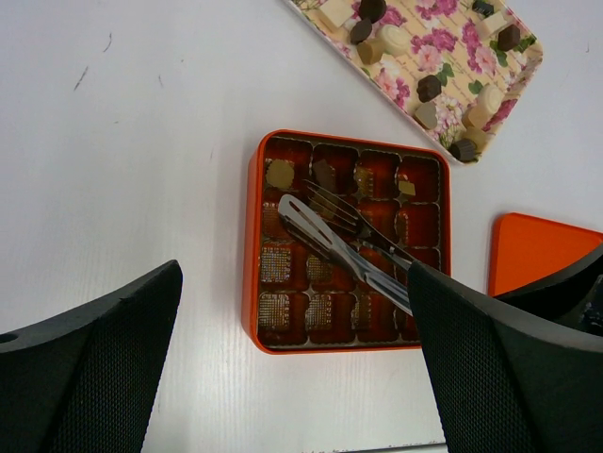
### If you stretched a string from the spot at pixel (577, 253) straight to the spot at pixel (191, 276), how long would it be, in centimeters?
45.8 cm

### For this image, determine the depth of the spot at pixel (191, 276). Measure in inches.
12.8 in

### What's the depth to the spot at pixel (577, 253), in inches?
17.9 in

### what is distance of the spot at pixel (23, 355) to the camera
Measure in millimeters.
65 mm

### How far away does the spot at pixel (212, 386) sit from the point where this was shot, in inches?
12.7 in

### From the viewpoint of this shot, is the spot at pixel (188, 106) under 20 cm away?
No

